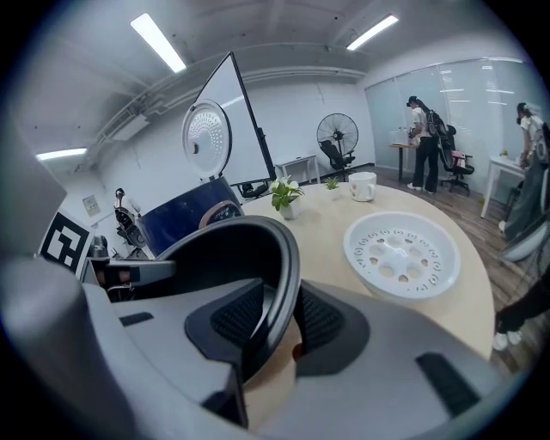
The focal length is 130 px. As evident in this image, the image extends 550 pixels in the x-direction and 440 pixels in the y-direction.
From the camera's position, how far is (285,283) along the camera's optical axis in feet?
0.306

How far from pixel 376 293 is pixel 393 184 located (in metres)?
2.892

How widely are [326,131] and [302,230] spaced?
246.2 cm

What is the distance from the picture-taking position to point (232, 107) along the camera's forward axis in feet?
2.156

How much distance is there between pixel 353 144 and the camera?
206.0 centimetres

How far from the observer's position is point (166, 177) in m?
2.545

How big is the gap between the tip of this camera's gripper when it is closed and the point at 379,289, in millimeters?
158

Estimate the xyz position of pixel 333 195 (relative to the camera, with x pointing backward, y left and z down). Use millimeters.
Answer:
(-487, -215, -87)

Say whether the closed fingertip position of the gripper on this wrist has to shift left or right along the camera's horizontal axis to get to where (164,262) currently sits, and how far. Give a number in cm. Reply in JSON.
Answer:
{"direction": "left", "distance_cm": 14.4}

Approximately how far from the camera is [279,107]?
2.517 meters

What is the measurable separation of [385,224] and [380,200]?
17.4cm

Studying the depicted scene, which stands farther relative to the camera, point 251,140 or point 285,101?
point 285,101

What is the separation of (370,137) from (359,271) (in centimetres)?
460.3

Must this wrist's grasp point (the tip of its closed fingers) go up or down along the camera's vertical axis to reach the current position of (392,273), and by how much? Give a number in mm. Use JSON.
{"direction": "down", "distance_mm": 46}

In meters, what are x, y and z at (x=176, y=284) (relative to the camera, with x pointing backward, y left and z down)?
(-0.145, 0.148, 0.096)

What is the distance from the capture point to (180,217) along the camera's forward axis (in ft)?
0.724

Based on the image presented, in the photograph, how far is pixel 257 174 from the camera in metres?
0.866

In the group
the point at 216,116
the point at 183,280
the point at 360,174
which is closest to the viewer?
the point at 183,280

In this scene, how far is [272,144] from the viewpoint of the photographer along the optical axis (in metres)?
2.839

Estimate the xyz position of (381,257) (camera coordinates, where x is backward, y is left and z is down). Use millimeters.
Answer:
(-209, -200, 78)

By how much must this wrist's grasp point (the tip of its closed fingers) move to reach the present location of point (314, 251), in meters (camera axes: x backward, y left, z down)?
(-0.184, -0.089, 0.026)

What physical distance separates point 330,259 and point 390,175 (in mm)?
3477

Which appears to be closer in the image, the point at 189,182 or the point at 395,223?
the point at 395,223

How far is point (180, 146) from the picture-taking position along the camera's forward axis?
2.375 metres

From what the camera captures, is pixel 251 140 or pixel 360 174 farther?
pixel 251 140

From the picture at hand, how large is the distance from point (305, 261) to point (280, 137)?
10.576 feet

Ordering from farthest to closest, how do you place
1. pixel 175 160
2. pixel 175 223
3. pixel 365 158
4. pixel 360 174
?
1. pixel 365 158
2. pixel 175 160
3. pixel 360 174
4. pixel 175 223
